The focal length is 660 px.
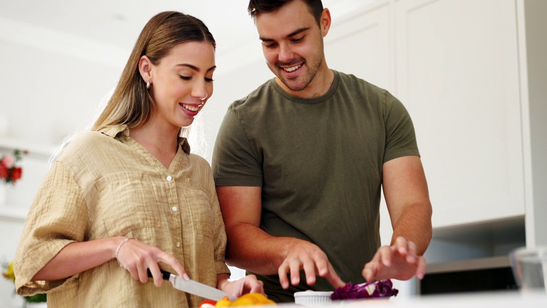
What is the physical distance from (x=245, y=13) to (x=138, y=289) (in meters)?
2.81

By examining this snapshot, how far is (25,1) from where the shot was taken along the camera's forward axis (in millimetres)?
3761

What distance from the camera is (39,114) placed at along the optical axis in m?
4.16

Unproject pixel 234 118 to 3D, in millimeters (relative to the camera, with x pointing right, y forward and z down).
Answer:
(-97, 1629, -88)

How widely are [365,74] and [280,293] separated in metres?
1.74

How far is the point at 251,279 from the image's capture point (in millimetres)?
1197

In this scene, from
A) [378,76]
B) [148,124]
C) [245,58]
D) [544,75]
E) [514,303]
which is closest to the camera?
[514,303]

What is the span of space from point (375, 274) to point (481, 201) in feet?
4.89

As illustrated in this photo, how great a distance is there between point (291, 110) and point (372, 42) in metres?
1.53

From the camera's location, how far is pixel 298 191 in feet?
5.11

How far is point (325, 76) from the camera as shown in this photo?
1.69m

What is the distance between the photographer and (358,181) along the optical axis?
61.6 inches

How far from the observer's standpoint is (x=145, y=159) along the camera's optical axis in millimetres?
1349

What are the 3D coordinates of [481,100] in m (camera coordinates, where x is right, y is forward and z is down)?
(0.81, 2.53, -0.21)

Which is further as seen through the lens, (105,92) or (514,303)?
(105,92)

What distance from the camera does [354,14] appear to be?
3136 millimetres

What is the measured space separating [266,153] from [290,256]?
48cm

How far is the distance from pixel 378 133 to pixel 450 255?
1.38 metres

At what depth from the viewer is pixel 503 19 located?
2503 millimetres

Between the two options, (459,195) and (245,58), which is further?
(245,58)

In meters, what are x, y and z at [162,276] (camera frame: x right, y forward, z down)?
(-0.18, 1.08, 0.20)

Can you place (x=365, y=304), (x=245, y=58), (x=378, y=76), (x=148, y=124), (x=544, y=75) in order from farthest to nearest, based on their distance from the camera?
(x=245, y=58) > (x=378, y=76) > (x=544, y=75) > (x=148, y=124) > (x=365, y=304)

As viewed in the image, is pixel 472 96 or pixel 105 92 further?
pixel 105 92
